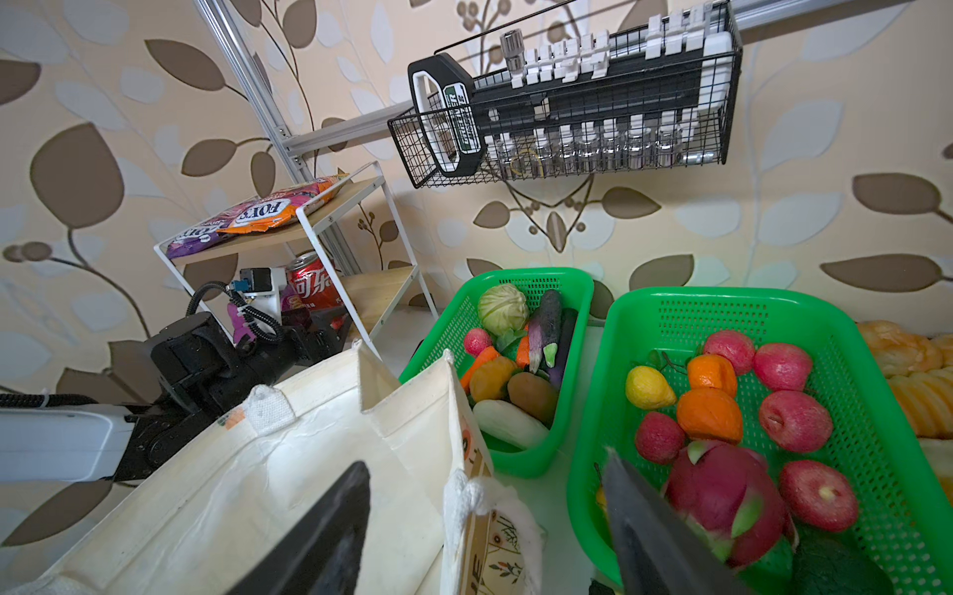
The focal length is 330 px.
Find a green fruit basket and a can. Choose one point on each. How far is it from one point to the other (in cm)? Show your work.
Green fruit basket: pixel (865, 459), depth ≈ 30.7 cm
Can: pixel (309, 277), depth ≈ 49.8 cm
Difference in the image plane ≈ 63.6 cm
Depth difference = 49.8 - 30.7 = 19.1 cm
Straight-line distance = sqrt(difference in the image plane^2 + depth difference^2) = sqrt(63.6^2 + 19.1^2) = 66.4 cm
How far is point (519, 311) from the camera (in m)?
0.612
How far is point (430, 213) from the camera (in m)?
0.701
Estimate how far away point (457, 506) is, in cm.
17.2
